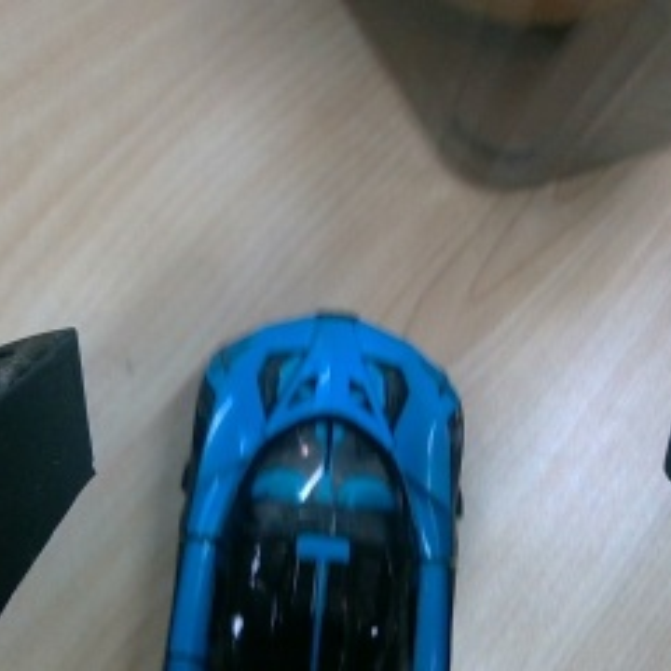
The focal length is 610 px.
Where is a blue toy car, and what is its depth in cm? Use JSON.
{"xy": [320, 479], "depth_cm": 14.0}
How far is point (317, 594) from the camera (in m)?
0.128
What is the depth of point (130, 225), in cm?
19.0
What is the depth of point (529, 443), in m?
0.175
